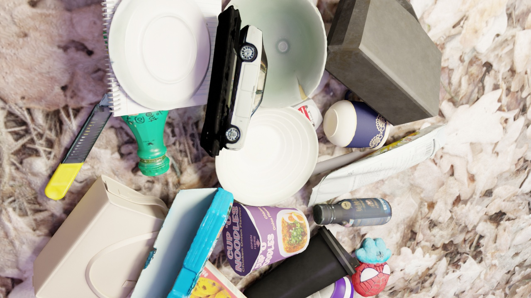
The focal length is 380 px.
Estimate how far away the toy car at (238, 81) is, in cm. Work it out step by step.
Edges: (235, 8), (213, 157)
Real size across the line of sight ≈ 20.7 cm
Size in the image = √((235 - 213)² + (157 - 8)²) = 151 px
Distance = focal length · real size / size in the image = 380 · 20.7 / 151 = 52.1 cm
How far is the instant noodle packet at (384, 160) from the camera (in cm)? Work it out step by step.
Edges: (309, 198), (445, 135)
Real size across the line of sight ≈ 28.0 cm
Size in the image = √((445 - 309)² + (198 - 135)²) = 150 px
Distance = focal length · real size / size in the image = 380 · 28.0 / 150 = 70.9 cm
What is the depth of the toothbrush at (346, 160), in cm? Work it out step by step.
Edges: (313, 169), (376, 149)
Real size across the line of sight ≈ 12.5 cm
Size in the image = √((376 - 313)² + (169 - 149)²) = 66 px
Distance = focal length · real size / size in the image = 380 · 12.5 / 66 = 72.0 cm
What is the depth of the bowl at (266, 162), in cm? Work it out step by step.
Edges: (215, 157), (318, 156)
Real size across the line of sight ≈ 17.0 cm
Size in the image = √((318 - 215)² + (157 - 156)²) = 103 px
Distance = focal length · real size / size in the image = 380 · 17.0 / 103 = 62.7 cm
